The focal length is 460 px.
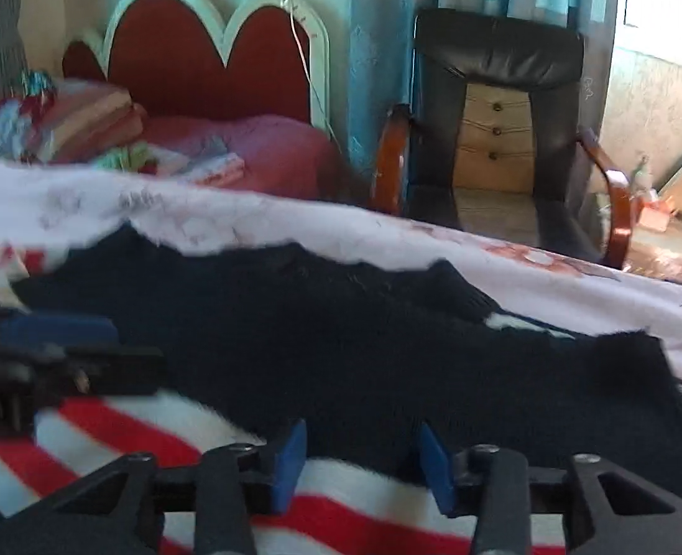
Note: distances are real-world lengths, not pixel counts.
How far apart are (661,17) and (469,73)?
679 mm

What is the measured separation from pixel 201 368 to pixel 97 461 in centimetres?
6.3

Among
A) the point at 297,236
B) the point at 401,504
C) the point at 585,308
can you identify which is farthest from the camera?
the point at 297,236

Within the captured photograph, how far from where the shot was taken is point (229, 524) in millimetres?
65

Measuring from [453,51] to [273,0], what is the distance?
0.71 metres

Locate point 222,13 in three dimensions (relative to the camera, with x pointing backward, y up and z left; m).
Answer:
(-1.492, 0.991, 0.449)

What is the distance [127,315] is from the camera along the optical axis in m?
0.23

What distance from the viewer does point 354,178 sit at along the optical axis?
1.51m

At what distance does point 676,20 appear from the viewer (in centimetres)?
95.6

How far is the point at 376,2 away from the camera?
121.4cm

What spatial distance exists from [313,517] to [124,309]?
6.14 inches

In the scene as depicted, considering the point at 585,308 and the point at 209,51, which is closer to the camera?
the point at 585,308

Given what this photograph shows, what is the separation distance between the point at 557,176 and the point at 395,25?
25.36 inches

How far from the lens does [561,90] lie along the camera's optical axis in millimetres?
1032

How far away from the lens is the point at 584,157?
112.6cm

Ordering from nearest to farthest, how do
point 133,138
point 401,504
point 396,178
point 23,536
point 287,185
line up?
1. point 23,536
2. point 401,504
3. point 396,178
4. point 287,185
5. point 133,138

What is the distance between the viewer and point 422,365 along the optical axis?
0.20m

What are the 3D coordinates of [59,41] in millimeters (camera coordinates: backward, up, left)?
(-1797, 1215, 1416)

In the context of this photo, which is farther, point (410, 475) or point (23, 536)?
point (410, 475)

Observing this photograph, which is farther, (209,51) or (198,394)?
(209,51)

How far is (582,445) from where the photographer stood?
15.6 centimetres

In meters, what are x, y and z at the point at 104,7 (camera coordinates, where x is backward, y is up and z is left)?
(-1.657, 1.259, 1.087)

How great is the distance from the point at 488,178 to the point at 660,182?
654 millimetres
